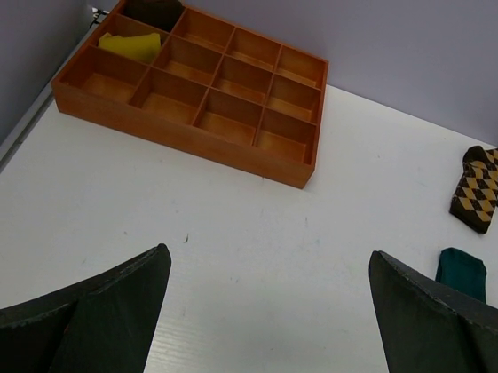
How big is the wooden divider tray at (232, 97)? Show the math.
Actual span ≈ 34.6 cm
Edge pixels: (82, 46), (319, 121)
Span in the image = √((319 − 82)² + (121 − 46)²) = 249 px
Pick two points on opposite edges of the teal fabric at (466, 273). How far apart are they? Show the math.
Actual span ≈ 8.0 cm
Edge pixels: (439, 261), (485, 282)
Span in the image = √((485 − 439)² + (282 − 261)²) = 51 px
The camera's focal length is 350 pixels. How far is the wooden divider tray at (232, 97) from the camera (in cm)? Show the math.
Depth = focal length × actual span / span in the image = 350 × 34.6 / 249 = 48.6 cm
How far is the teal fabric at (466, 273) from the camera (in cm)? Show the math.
Depth = focal length × actual span / span in the image = 350 × 8.0 / 51 = 54.9 cm
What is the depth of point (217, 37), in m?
0.597
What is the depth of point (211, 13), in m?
0.585
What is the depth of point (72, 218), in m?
0.394
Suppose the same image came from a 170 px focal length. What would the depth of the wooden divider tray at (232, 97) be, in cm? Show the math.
Depth = focal length × actual span / span in the image = 170 × 34.6 / 249 = 23.6 cm
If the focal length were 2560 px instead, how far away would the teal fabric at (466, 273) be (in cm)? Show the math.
Depth = focal length × actual span / span in the image = 2560 × 8.0 / 51 = 401.6 cm
